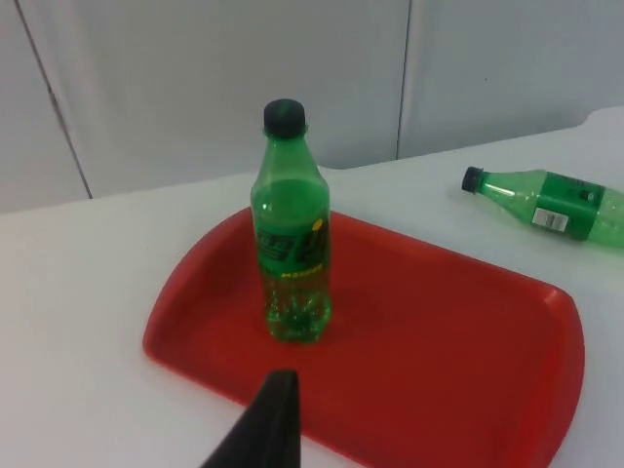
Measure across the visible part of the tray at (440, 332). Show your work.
Actual size ≈ 38.0 cm
Edge pixels: (169, 278), (574, 414)
Size in pixels = √((574 - 169)² + (414 - 278)²) = 427 px
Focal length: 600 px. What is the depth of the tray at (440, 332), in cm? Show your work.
Depth = focal length · actual size / size in pixels = 600 · 38.0 / 427 = 53.4 cm
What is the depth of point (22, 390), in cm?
53.2
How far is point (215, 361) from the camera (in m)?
0.547
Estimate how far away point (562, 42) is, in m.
0.756
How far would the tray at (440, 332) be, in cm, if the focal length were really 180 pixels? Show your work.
Depth = focal length · actual size / size in pixels = 180 · 38.0 / 427 = 16.0 cm
